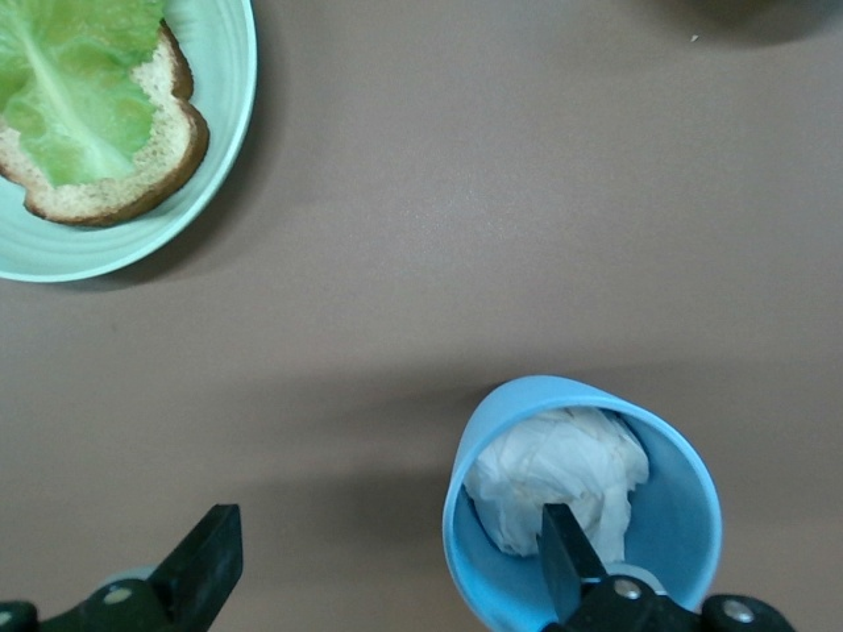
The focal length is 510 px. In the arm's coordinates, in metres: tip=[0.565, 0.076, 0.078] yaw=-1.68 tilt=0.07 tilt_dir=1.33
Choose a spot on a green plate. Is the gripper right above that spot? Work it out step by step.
Green plate: pixel (42, 250)
Spot straight below the gripper: (416, 433)
Offset right in the image ≈ -0.177 m
Offset up in the image ≈ 0.093 m
Image right, in the arm's axes = (cos(yaw), sin(yaw)) = (cos(-1.68), sin(-1.68)) = (-0.109, -0.994)
Image up, in the arm's axes = (-sin(yaw), cos(yaw)) = (0.994, -0.109)
Move = offset right × image right + offset up × image up = -0.177 × (-0.109, -0.994) + 0.093 × (0.994, -0.109) = (0.112, 0.166) m
Goal = tip + move = (0.565, 0.076) + (0.112, 0.166) = (0.677, 0.242) m
Distance to move = √(0.112² + 0.166²) = 0.200 m
Lined up (within 0.02 m)? 0.200 ≥ 0.02, so no
